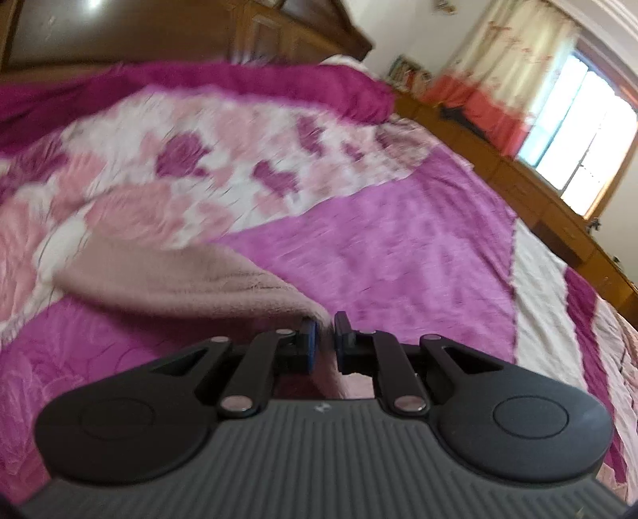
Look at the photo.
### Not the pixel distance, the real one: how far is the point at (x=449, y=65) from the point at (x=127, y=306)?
~278.6 centimeters

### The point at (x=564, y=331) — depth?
~53.8 centimeters

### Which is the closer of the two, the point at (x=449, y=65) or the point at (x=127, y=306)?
The point at (x=127, y=306)

